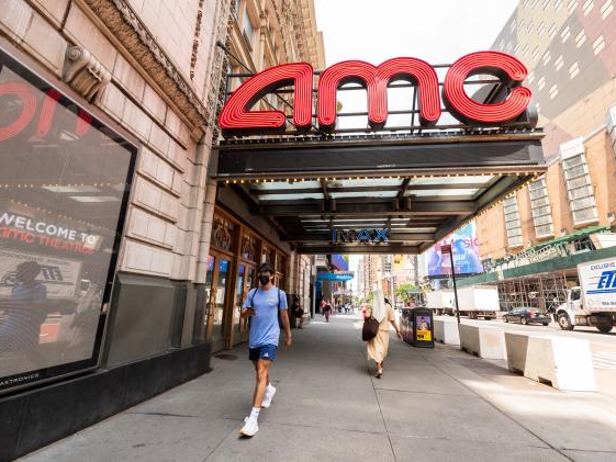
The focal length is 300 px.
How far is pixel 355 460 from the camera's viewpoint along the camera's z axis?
116 inches

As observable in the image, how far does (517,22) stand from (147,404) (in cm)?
9599

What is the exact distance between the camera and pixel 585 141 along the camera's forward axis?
38.3m

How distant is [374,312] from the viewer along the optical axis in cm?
687

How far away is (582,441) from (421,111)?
6.11m

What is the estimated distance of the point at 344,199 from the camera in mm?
9930

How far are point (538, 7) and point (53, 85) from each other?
87359mm

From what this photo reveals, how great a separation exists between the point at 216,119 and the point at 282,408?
650 centimetres

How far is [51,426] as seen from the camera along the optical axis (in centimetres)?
327

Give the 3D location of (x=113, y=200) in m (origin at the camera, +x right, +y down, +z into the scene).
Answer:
(-2.69, -0.43, 4.25)

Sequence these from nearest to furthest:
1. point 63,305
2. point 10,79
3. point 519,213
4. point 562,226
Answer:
point 10,79, point 63,305, point 562,226, point 519,213

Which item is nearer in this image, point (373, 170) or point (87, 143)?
point (87, 143)

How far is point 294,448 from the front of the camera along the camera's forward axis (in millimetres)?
3180

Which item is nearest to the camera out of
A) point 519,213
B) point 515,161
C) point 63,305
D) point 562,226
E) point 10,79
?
point 10,79

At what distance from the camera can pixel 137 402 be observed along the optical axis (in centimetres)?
447

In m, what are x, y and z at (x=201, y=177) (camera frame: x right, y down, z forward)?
(-2.31, -1.18, 6.60)

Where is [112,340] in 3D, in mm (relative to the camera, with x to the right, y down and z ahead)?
(-2699, 1524, 4244)

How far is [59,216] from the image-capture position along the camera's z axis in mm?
3492

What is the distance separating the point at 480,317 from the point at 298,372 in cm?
4126

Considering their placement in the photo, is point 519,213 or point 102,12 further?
point 519,213

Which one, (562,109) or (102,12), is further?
(562,109)

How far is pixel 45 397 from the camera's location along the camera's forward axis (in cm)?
323

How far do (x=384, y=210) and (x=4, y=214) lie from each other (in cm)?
869
